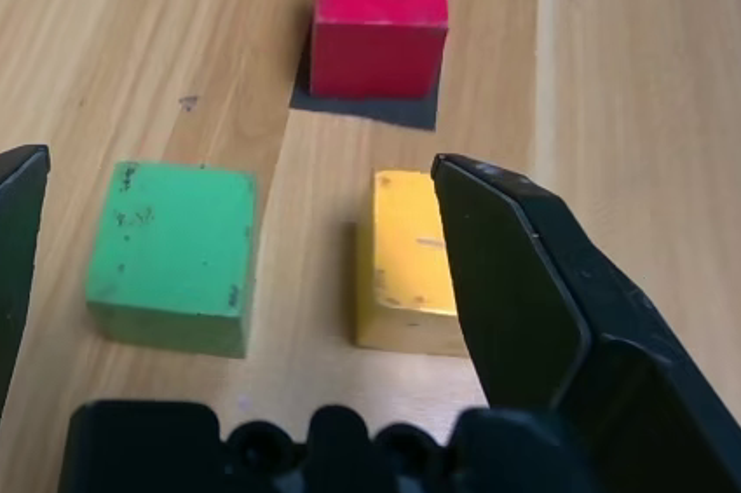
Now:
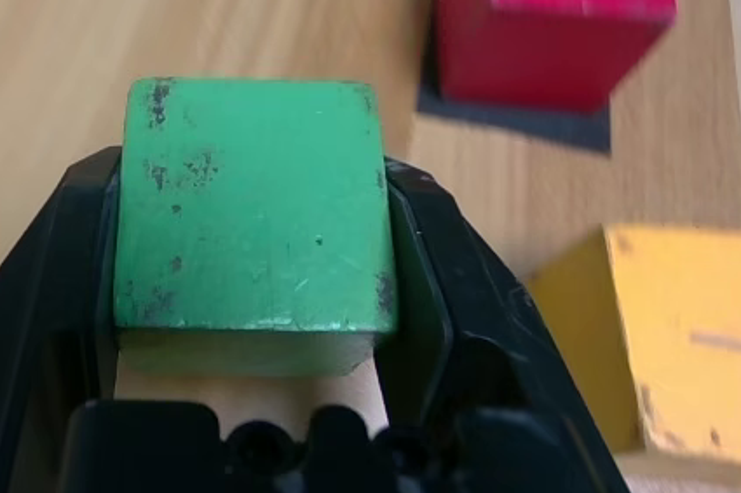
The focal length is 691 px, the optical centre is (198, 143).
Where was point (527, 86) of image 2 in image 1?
[367, 81]
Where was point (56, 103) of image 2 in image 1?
[23, 114]
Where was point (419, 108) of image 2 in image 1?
[292, 104]
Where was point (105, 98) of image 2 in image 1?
[60, 108]
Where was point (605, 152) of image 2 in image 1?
[431, 128]
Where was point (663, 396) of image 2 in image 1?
[401, 278]
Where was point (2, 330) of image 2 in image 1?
on the gripper
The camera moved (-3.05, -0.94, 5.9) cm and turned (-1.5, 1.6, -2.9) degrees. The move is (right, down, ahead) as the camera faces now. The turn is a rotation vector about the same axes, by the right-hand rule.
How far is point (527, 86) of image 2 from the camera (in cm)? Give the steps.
Match in image 1: (367, 81)
Lens distortion: small
With the camera's turn undone = (367, 81) rotated by (1.5, -1.6, 2.9) degrees = (350, 71)
Parallax in x = 350 - 527 = -177 px
Pixels from centre = 350 - 198 = 152 px
Depth = (focal length * move right - pixels from centre * move ahead) / parallax = (691 * (-3.05) - 152 * 5.9) / (-177) = (-2107.55 - 896.8) / (-177) = -3004.35 / (-177) = 17.0 cm
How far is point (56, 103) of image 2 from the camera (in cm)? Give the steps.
Match in image 1: (23, 114)
Lens distortion: small
With the camera's turn undone = (23, 114) rotated by (1.5, -1.6, 2.9) degrees = (4, 86)
Parallax in x = 4 - 56 = -52 px
Pixels from centre = 4 - 198 = -194 px
Depth = (focal length * move right - pixels from centre * move ahead) / parallax = (691 * (-3.05) - (-194) * 5.9) / (-52) = (-2107.55 - (-1144.6)) / (-52) = -962.95 / (-52) = 18.5 cm
